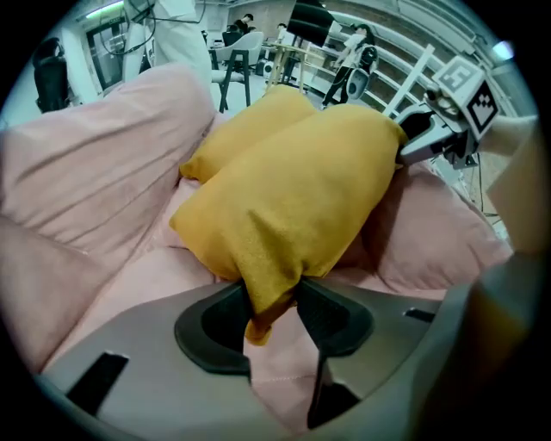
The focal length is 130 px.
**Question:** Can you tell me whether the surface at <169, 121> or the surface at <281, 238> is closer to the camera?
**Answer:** the surface at <281, 238>

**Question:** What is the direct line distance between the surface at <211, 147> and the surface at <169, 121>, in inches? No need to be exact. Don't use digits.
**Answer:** three inches

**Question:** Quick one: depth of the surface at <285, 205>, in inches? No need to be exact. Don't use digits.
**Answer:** three inches

